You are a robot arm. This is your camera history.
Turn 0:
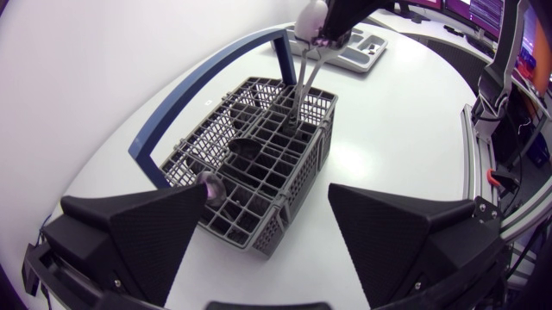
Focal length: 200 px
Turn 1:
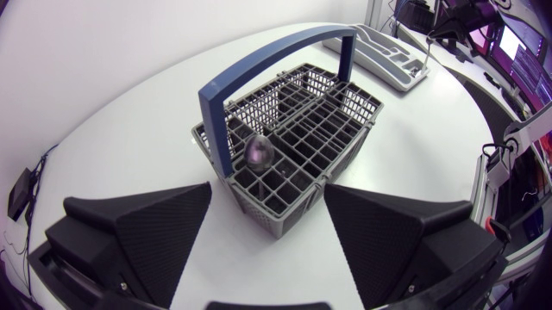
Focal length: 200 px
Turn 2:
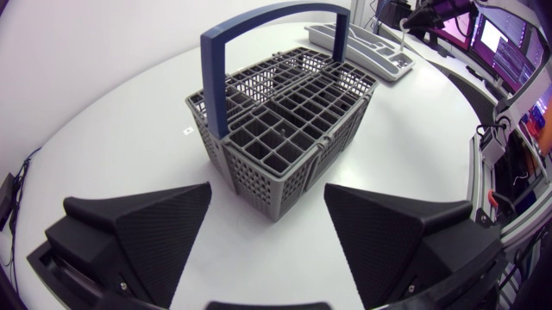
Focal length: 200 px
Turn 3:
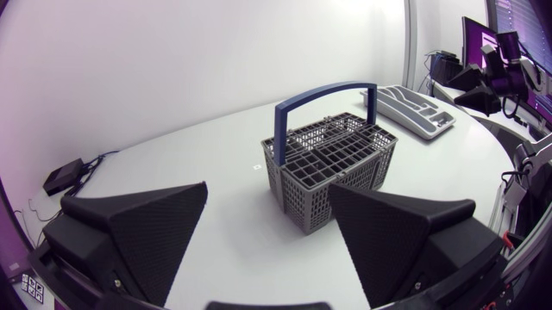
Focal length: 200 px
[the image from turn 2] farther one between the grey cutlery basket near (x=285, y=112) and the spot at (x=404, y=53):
the spot at (x=404, y=53)
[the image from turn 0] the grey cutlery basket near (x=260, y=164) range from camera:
20.0cm
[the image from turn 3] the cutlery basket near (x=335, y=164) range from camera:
27.3cm
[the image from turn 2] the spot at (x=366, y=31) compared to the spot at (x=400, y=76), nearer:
the spot at (x=400, y=76)
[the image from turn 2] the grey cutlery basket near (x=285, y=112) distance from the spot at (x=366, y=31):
73.9cm
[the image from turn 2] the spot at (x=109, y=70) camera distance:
42.9cm
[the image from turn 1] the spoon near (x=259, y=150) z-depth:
17.2cm
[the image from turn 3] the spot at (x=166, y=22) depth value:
53.3cm
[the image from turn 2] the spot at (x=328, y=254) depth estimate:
20.4cm
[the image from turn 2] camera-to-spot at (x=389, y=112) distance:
38.0cm
